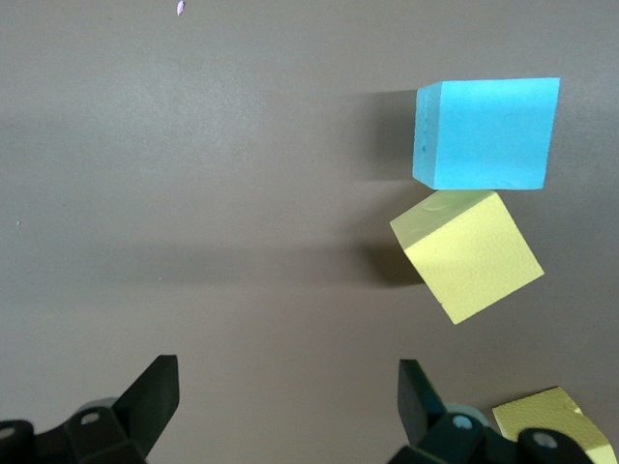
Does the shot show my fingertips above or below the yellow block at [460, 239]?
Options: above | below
below

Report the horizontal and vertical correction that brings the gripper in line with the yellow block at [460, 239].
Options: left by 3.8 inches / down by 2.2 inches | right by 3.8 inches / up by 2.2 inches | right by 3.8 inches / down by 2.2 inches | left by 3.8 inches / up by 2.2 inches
right by 3.8 inches / up by 2.2 inches

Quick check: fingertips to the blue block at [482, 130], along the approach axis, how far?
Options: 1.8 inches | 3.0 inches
1.8 inches

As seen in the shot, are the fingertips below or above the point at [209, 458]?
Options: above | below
above

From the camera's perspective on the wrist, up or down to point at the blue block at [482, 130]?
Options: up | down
up

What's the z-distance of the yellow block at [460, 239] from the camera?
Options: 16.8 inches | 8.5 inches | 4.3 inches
8.5 inches

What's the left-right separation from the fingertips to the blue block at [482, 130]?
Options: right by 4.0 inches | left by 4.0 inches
right by 4.0 inches

